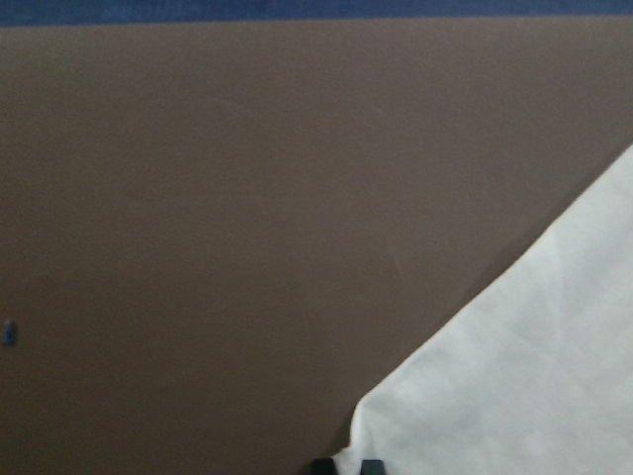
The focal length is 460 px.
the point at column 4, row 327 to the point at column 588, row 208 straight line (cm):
19.1
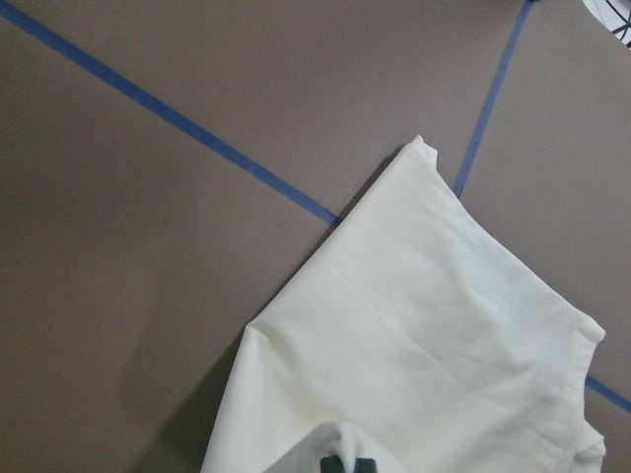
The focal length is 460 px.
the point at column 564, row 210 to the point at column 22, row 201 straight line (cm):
44.8
